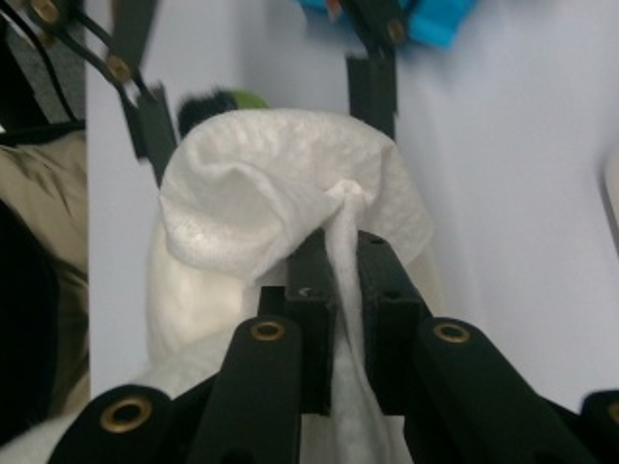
(1) From the camera, how far is point (x=186, y=93)? In centimetres, please. Tell me briefly.
Solution: Approximately 27.6 centimeters.
(2) Between point (x=457, y=76) and point (x=219, y=215), which is at greater depth? Tell me briefly.
Solution: point (x=457, y=76)
(3) Which is the far one, point (x=24, y=128) or point (x=306, y=333)? Answer in a sentence.
Solution: Point (x=24, y=128) is the farther one.
(4) what is distance of point (x=521, y=370) to the camera
In centimetres, please. Answer in a sentence.
Solution: It's 23.4 centimeters away.
(5) Checking: how far is point (x=418, y=217) from my camera right now? In centimetres, please. Tell me briefly.
Solution: Roughly 14.4 centimeters from the viewpoint.
(6) Report the point-to-point distance between point (x=306, y=333) and point (x=219, y=215). In centimetres, please. Tell me briefly.
Solution: Just about 5.2 centimeters.
(7) Could you work out the distance between point (x=457, y=76) and point (x=418, y=217)? In centimetres, please. Tell me briefly.
Solution: About 18.6 centimeters.
